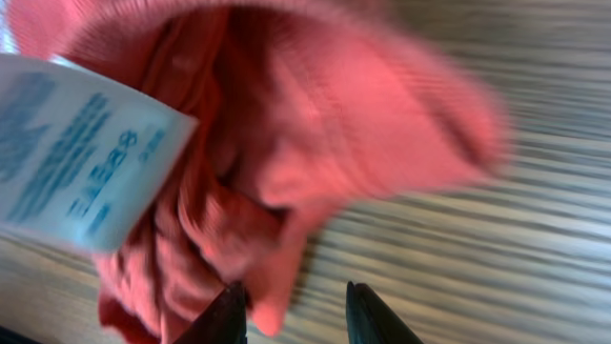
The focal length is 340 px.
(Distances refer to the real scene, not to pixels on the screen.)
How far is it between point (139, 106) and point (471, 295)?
13.3 centimetres

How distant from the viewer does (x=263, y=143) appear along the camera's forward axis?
122mm

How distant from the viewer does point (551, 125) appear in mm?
95

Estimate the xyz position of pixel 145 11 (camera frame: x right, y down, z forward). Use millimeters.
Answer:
(-50, -50, 106)

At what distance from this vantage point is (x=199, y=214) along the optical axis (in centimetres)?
12.9

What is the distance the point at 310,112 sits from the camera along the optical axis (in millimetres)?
111

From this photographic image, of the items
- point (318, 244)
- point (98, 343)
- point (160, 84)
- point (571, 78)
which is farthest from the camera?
point (98, 343)

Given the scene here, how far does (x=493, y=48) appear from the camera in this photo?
3.60 inches

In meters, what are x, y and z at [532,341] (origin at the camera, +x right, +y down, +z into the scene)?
(0.084, 0.063, 0.125)

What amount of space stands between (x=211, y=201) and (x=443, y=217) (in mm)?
84

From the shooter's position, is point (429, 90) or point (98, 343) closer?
point (429, 90)

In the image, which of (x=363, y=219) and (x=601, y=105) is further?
(x=363, y=219)

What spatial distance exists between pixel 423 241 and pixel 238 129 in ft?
0.256

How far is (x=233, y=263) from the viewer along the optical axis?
0.436 feet

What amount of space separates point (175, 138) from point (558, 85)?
11.5 centimetres

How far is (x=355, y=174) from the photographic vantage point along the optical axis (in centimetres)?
11.3

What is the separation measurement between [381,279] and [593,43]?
10.0cm

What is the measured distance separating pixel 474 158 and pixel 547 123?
21mm

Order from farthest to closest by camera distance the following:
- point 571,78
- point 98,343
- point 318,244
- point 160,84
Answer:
point 98,343 → point 318,244 → point 160,84 → point 571,78

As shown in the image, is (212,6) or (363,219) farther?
(363,219)

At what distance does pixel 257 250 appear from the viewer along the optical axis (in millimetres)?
132

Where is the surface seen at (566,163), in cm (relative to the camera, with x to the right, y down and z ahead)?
(7.5, -0.2, 9.7)

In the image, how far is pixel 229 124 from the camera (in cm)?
12.4
